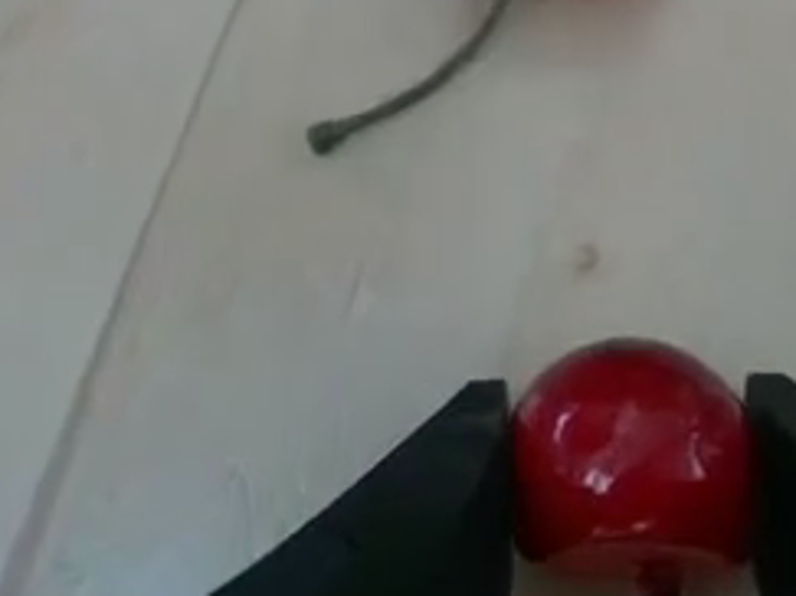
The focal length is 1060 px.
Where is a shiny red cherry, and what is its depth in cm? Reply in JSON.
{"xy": [633, 460], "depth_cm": 8.6}
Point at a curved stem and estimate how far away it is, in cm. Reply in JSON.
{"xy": [335, 129], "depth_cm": 11.5}
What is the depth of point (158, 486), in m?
0.103
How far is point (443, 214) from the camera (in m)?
0.112
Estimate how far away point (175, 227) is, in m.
0.112
